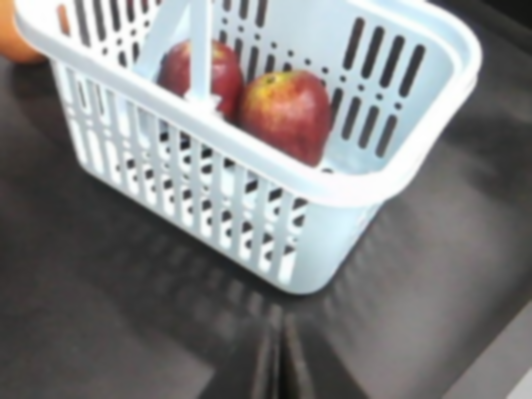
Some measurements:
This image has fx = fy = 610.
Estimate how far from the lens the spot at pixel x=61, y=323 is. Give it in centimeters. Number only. 40.2
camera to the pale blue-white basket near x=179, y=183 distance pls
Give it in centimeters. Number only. 40.4
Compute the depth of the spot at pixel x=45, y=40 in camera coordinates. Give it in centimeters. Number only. 36.4
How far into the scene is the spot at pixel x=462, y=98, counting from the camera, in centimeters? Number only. 38.1
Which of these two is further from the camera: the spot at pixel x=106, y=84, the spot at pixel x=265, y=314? spot at pixel x=265, y=314
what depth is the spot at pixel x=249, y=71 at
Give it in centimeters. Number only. 53.9
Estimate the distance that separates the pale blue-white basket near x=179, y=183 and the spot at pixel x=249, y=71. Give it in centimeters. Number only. 17.4
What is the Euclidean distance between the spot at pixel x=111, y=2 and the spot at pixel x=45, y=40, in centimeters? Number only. 11.9
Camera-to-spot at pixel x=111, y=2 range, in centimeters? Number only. 46.9
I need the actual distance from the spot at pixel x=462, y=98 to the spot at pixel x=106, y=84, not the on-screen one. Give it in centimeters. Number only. 21.4
